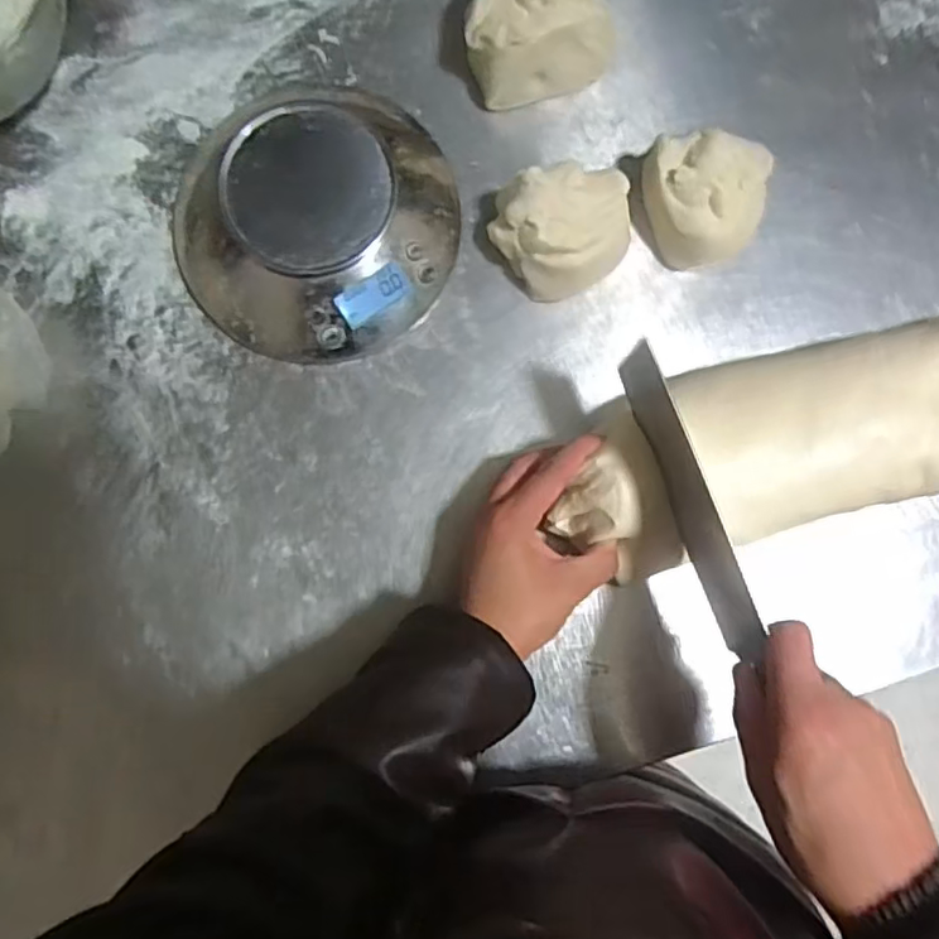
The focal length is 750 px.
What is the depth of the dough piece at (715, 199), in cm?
50.7
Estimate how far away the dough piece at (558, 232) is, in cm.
50.5
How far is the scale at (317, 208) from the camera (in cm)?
49.9
